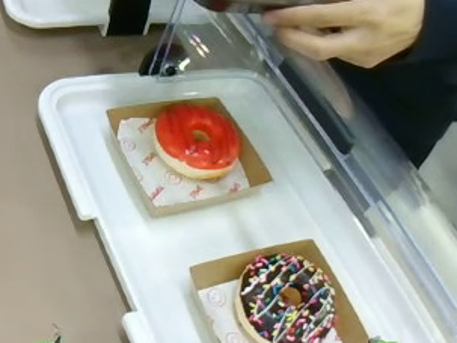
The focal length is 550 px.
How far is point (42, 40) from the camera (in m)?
0.644
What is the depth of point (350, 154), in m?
0.376
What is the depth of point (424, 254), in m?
0.349
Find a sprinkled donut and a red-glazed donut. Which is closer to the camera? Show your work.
Sprinkled donut: at (287, 296), depth ≈ 47.4 cm
Red-glazed donut: at (196, 141), depth ≈ 56.9 cm
Comparison: 47.4 < 56.9
Closer to the camera: sprinkled donut
